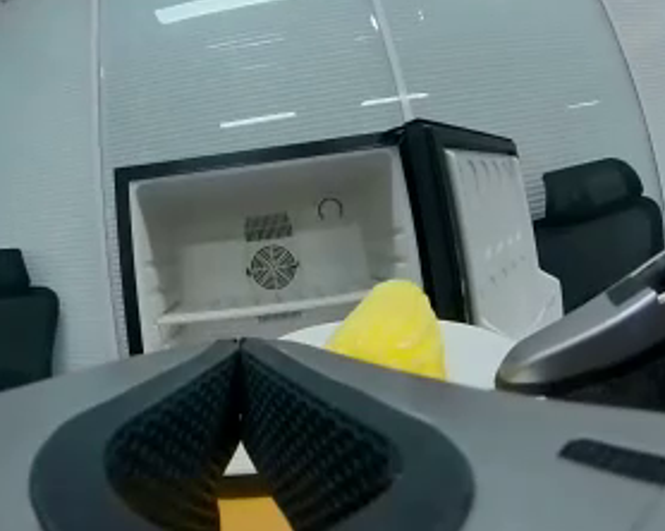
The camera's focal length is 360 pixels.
Is it more than 40 cm from the camera to the surface at (58, 264)? Return a boolean.
=> True
What's the camera depth reading for the surface at (453, 199)? Use a full sentence.
=> The distance between the lens and the surface at (453, 199) is 45.7 cm.
How much farther from the viewer is the surface at (307, 233) than the surface at (245, 175)? Use a full sentence.
=> The distance from the camera to the surface at (307, 233) exceeds that to the surface at (245, 175) by 20.0 cm.
The surface at (544, 259) is less than 50 cm from camera, true? Return a boolean.
=> False
In this photo, does the surface at (204, 149) lie less than 60 cm from the point the shot was taken from? Return a boolean.
=> False
i need the depth for the surface at (99, 49)
Use a full sentence.
=> The camera is separated from the surface at (99, 49) by 97.0 cm.
